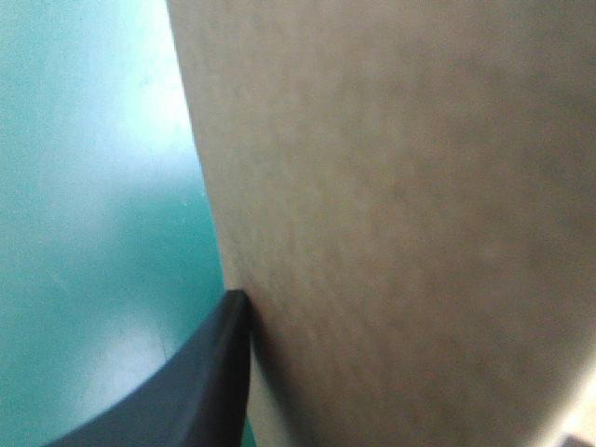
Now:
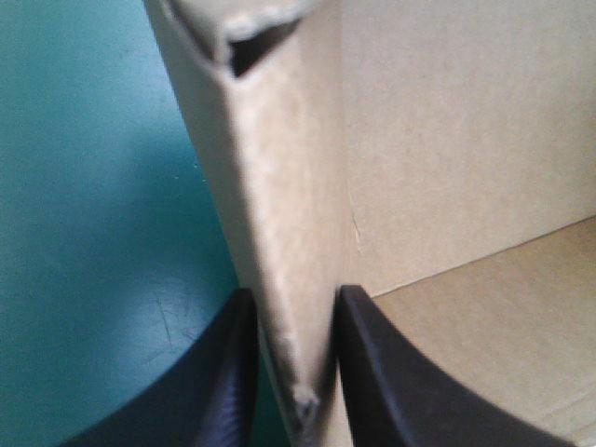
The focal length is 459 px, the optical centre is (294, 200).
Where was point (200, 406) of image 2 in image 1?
on the gripper
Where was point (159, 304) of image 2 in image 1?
[158, 328]
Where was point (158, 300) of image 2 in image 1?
[157, 323]
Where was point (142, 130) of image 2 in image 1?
[152, 162]
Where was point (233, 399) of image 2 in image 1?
on the gripper
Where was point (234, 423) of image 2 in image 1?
on the gripper
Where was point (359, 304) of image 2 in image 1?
on the gripper
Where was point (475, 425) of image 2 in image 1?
on the gripper
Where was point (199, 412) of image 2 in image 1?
on the gripper
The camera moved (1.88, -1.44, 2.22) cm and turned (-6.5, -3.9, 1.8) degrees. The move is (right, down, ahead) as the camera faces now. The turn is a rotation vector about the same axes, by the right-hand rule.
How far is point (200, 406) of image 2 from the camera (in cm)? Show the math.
In image 1: it moves with the camera, so can't triangulate
Depth: about 6.8 cm
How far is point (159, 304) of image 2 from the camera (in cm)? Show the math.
In image 1: (158, 328)
Lens distortion: small
With the camera's turn undone = (158, 328) rotated by (6.5, 3.9, -1.8) degrees = (197, 275)
Disparity in x = 197 - 159 = 38 px
Pixels from centre = 197 - 294 = -97 px
Depth = (focal length * move right - pixels from centre * move ahead) / disparity = (459 * 1.88 - (-97) * 2.22) / 38 = (862.92 - (-215.34)) / 38 = 1078.26 / 38 = 28.4 cm
